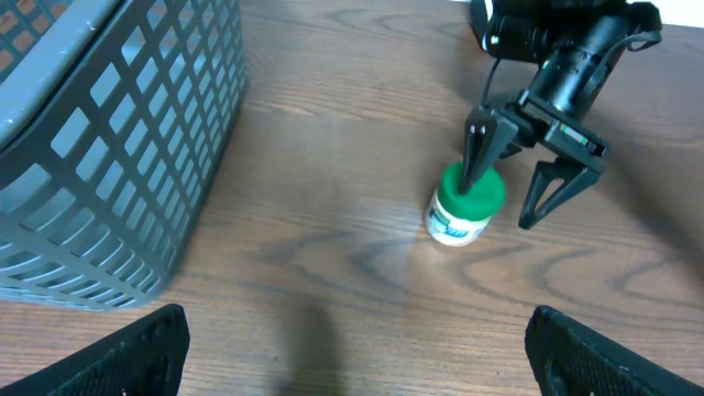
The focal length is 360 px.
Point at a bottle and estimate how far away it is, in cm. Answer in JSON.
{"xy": [460, 213], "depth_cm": 35.2}
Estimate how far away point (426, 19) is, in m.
0.658
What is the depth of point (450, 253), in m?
0.422
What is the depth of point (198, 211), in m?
0.399
